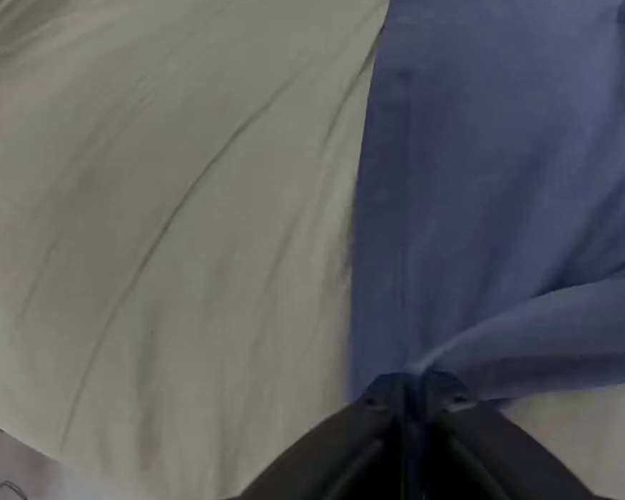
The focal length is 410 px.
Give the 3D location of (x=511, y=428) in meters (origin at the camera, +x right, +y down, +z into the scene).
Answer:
(0.040, 0.040, 0.075)

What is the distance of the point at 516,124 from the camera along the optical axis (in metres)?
0.174

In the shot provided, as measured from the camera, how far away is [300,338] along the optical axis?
148mm

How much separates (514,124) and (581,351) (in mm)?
115

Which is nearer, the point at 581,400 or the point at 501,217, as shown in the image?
the point at 581,400

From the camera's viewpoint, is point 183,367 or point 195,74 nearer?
point 183,367

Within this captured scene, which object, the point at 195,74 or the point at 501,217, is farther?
the point at 195,74

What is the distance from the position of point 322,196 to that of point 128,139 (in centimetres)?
11.3

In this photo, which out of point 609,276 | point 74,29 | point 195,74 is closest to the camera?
point 609,276

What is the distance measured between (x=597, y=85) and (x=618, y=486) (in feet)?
0.695

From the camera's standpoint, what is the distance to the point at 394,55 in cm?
20.6

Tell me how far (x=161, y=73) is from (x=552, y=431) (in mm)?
266

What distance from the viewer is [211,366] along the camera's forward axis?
0.146 meters

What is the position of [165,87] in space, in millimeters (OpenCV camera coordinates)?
(-88, -90, 215)

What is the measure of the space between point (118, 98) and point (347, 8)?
6.11 inches

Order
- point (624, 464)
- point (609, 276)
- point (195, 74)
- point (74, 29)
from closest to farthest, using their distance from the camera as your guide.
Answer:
point (624, 464)
point (609, 276)
point (195, 74)
point (74, 29)

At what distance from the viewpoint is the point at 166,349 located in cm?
15.0

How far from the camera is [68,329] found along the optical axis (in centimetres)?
15.9

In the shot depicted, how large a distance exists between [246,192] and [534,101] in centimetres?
15.2

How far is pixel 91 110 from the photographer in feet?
0.707

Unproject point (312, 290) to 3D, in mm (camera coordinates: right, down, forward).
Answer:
(0, 15, 155)

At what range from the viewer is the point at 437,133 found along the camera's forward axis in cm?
17.7

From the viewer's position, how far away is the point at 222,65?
0.218 metres
